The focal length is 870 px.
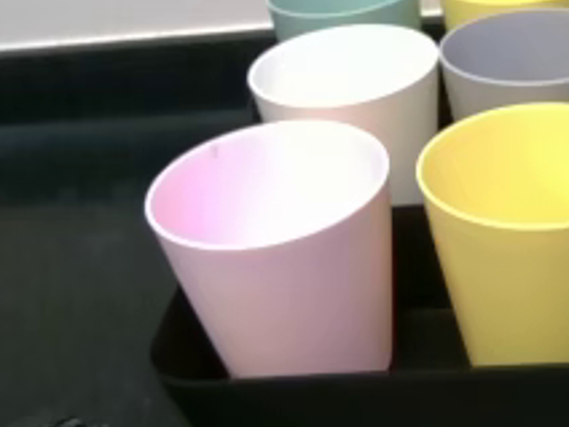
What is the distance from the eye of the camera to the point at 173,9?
50.7 cm

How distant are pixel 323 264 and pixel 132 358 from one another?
13.5cm

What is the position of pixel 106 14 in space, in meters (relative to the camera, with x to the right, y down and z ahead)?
(-0.096, -0.112, 0.518)

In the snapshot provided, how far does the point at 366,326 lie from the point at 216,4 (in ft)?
0.904

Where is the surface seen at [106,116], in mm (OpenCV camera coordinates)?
(-100, -56, 540)

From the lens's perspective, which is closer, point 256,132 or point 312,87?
point 256,132

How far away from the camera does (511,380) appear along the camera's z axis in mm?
256

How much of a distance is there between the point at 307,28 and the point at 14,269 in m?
0.177

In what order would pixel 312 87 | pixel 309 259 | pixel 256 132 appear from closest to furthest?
1. pixel 309 259
2. pixel 256 132
3. pixel 312 87

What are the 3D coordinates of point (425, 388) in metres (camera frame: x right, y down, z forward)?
(0.043, 0.053, 0.262)

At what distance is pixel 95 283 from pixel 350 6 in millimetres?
179

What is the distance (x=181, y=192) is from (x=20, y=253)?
19.1 centimetres

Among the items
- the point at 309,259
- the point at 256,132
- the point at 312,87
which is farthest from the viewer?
the point at 312,87

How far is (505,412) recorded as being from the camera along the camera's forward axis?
0.870ft

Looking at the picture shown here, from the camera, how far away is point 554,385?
25.5cm

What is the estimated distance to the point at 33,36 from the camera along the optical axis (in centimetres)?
53.5

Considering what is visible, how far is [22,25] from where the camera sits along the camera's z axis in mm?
531

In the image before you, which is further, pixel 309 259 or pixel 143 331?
pixel 143 331

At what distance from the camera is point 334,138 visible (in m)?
0.293

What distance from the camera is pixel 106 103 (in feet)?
1.755

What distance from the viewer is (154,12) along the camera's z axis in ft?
1.675

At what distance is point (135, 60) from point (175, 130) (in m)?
0.045

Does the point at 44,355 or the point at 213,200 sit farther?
the point at 44,355
